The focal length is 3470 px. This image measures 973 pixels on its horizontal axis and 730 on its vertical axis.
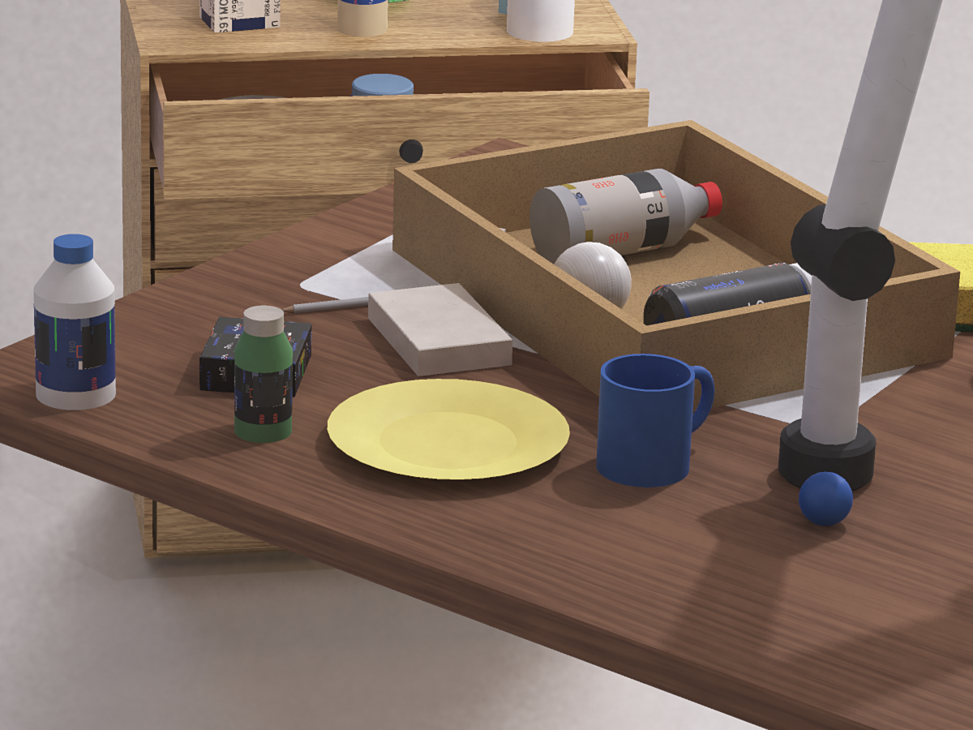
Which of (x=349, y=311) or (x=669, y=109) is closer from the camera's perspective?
(x=349, y=311)

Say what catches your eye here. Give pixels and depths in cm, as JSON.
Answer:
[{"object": "ball", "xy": [825, 499], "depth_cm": 249.1}, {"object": "pen", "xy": [327, 305], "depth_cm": 285.4}]

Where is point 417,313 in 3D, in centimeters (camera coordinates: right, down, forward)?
(-5.6, -4.1, 279.7)

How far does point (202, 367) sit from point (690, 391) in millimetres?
396

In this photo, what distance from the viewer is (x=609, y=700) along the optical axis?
13.145 feet

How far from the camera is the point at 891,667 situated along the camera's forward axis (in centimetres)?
231.8

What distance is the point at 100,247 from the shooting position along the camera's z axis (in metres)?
5.257

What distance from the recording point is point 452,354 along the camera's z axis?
8.993 feet

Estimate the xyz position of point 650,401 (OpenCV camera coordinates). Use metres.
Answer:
(0.120, 0.027, 2.538)

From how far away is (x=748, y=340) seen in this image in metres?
2.695

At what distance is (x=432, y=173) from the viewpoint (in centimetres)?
296.5

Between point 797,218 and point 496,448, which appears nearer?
point 496,448

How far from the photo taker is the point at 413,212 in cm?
294.0

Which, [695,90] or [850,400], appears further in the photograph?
[695,90]

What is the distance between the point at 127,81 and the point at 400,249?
53.80 inches

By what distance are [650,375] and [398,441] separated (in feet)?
0.643

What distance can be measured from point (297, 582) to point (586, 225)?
1.422 metres

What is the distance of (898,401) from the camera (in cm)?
272.5
